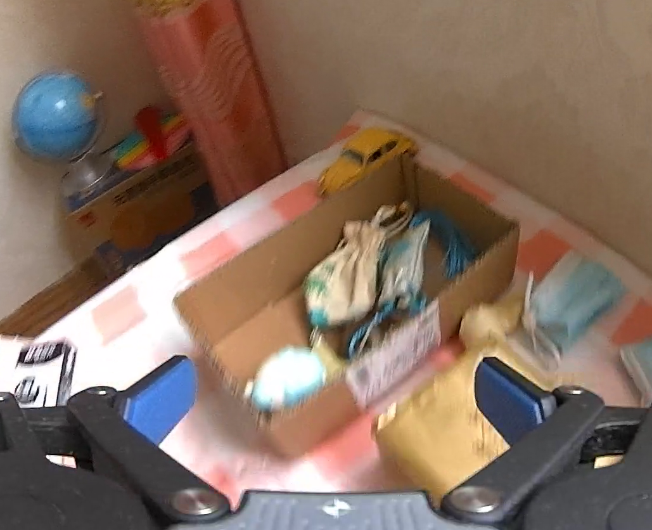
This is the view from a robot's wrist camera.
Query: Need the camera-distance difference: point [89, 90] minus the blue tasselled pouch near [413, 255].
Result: 55.2 cm
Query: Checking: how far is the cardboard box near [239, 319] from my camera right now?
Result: 39.5 cm
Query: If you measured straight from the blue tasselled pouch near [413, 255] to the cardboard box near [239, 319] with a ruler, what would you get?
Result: 15.4 cm
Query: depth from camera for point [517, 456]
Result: 7.1 cm
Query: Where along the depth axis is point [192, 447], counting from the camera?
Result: 33.8 cm
